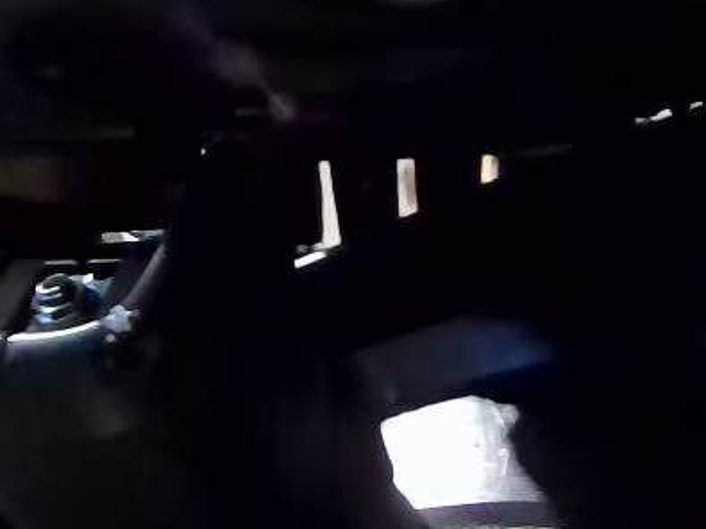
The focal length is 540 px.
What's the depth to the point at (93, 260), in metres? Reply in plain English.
The point at (93, 260) has a depth from the camera of 0.071 metres.

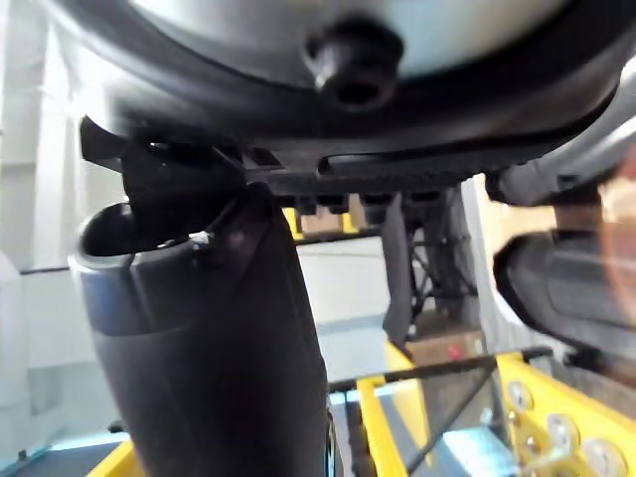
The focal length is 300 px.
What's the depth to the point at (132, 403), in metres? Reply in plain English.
The point at (132, 403) has a depth from the camera of 0.063 metres.

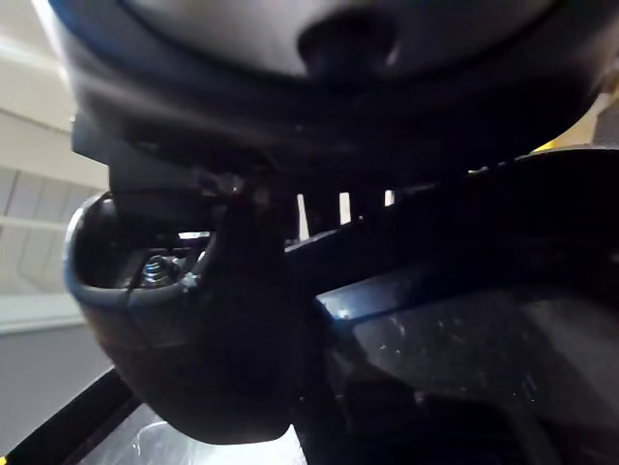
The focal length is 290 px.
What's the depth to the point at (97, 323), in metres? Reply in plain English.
The point at (97, 323) has a depth from the camera of 0.062 metres.

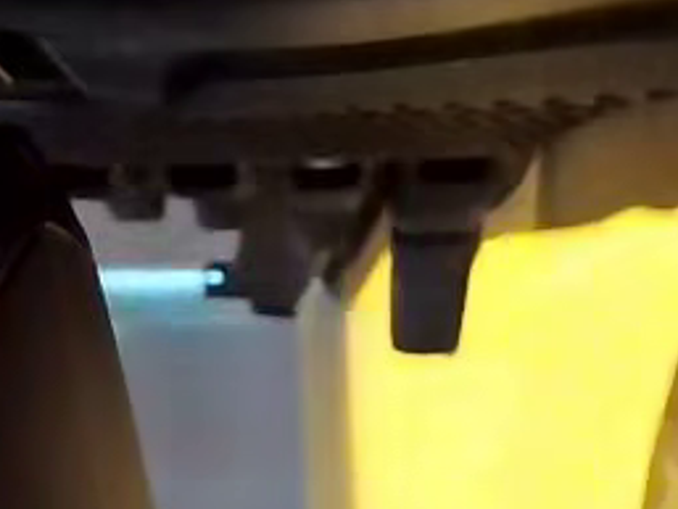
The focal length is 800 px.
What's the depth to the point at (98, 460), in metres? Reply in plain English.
The point at (98, 460) has a depth from the camera of 0.076 metres.

